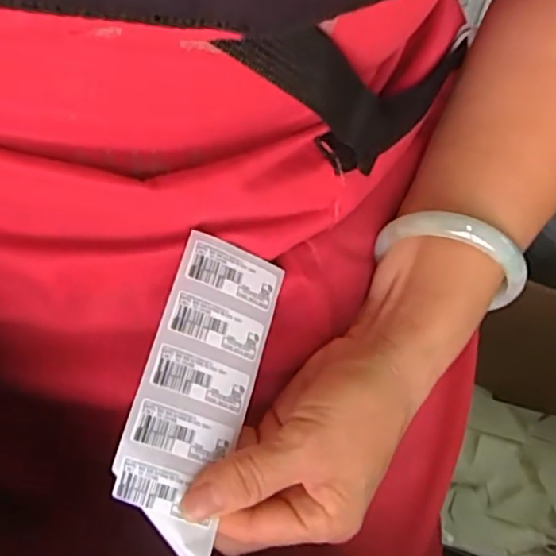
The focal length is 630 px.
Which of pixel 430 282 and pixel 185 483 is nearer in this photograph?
pixel 185 483

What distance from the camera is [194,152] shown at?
27.3cm

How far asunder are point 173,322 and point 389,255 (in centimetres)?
11.5

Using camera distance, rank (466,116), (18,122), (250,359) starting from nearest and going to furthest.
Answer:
(18,122), (250,359), (466,116)

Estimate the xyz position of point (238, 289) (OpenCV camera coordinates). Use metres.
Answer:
(-0.019, 0.006, 0.295)

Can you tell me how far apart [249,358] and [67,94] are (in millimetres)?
137

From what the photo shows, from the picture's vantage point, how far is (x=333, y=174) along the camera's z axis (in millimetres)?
299

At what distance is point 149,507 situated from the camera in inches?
10.15

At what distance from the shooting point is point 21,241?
270 mm

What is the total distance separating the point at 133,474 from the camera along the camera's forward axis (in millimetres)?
258

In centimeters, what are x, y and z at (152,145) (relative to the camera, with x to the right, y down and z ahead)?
(-5.3, -5.5, 26.2)

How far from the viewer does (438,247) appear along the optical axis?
303mm

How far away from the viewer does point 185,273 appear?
0.939ft

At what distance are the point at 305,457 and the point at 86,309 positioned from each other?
4.86 inches

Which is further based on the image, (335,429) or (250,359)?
(250,359)

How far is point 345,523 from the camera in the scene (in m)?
0.273

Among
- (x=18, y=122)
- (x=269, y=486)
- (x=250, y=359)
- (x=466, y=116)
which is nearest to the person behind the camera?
(x=18, y=122)

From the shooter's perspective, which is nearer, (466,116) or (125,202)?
(125,202)

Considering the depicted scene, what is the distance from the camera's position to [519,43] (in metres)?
0.324

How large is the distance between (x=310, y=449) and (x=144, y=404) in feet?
0.241

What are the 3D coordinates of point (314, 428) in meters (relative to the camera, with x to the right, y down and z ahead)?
(0.015, 0.062, 0.257)

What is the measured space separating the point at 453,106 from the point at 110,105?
183mm

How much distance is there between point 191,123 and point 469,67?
157 mm
